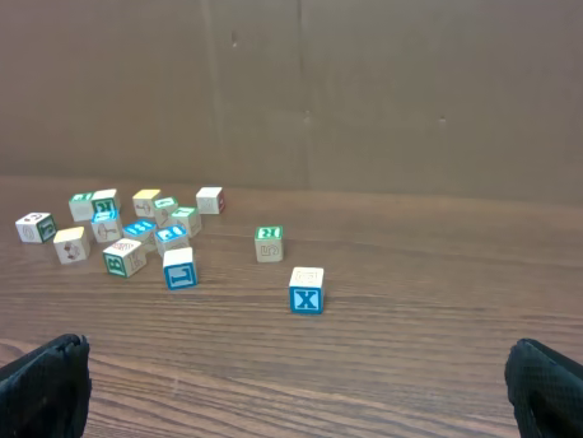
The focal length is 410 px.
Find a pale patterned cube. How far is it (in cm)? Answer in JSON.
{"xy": [71, 242], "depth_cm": 47.9}
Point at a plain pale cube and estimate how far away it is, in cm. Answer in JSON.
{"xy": [35, 226], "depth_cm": 52.3}
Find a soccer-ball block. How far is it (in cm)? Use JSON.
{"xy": [306, 287], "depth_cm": 37.5}
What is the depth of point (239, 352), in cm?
34.7
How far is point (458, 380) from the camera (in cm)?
31.0
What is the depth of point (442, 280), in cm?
42.3
